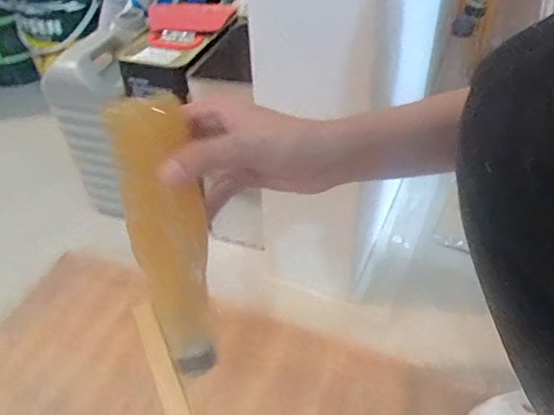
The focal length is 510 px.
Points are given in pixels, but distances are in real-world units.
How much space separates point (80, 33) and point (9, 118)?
22.1 centimetres

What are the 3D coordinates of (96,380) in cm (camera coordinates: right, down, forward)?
(-18.4, 17.7, 51.8)

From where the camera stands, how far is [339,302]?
0.602 meters

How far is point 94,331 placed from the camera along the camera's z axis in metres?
0.558

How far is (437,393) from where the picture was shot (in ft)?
1.627

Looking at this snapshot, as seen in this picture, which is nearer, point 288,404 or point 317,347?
point 288,404

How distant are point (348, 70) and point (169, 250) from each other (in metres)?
0.223

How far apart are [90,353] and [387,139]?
39.7 cm

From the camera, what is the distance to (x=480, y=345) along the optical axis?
59.1 centimetres

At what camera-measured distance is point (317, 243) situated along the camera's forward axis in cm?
56.6

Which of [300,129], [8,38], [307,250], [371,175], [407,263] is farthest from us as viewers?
[8,38]

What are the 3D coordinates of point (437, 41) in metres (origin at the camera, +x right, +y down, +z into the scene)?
(0.233, -0.241, 0.738)

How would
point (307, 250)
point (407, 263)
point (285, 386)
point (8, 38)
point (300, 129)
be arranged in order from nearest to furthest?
1. point (300, 129)
2. point (285, 386)
3. point (307, 250)
4. point (407, 263)
5. point (8, 38)

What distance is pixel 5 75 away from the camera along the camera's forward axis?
970 mm

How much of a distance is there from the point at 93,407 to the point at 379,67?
0.420 meters

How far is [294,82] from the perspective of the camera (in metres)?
0.447

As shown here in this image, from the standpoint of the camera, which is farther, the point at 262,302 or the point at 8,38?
the point at 8,38

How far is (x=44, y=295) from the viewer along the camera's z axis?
590 millimetres

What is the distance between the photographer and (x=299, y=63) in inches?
17.26

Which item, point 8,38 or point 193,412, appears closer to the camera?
point 193,412

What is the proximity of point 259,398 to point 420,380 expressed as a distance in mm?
162

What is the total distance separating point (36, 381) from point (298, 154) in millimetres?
385

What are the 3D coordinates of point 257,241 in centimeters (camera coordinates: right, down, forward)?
(-2.5, 4.4, 65.9)
